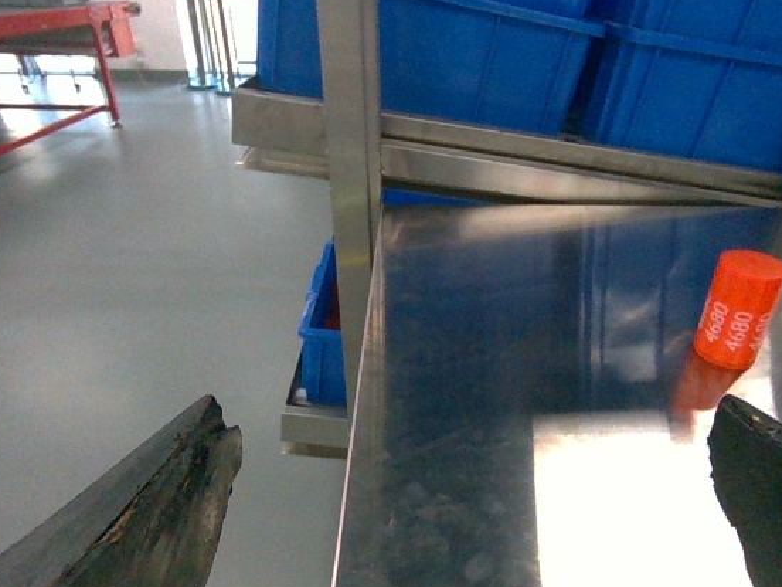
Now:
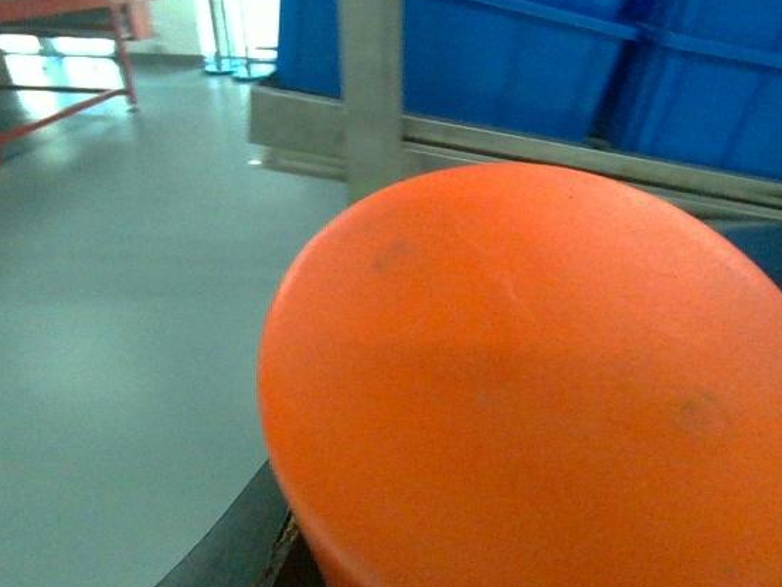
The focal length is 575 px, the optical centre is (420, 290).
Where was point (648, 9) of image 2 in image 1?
[613, 7]
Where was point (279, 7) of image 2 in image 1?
[258, 15]
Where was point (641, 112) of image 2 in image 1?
[611, 106]
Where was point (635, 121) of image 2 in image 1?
[606, 114]
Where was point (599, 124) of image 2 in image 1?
[572, 117]
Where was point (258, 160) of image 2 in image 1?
[242, 161]
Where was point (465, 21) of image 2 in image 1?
[439, 23]
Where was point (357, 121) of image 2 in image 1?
[338, 119]
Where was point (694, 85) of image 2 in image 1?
[661, 78]
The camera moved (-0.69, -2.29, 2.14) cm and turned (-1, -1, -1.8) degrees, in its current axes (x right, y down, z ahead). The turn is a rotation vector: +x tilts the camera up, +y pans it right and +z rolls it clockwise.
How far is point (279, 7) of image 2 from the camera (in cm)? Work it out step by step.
Match in image 1: (258, 15)
Lens distortion: small
Without the rotation = (258, 15) rotated by (1, 1, 1.8) degrees = (276, -1)
Shift in y = -1 - 7 = -8 px, too small to triangulate
Depth ≈ 70.6 cm
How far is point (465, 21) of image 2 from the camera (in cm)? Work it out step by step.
Match in image 1: (439, 23)
Lens distortion: small
Without the rotation = (439, 23) rotated by (1, 1, 1.8) degrees = (458, 11)
Shift in y = 11 - 21 = -10 px
Pixels from centre = 11 - 290 = -279 px
Depth = (focal length · move down - pixels from centre · move ahead) / shift = (575 · (-2.29) - (-279) · 2.14) / (-10) = (-1316.75 - (-597.06)) / (-10) = -719.69 / (-10) = 72.0 cm
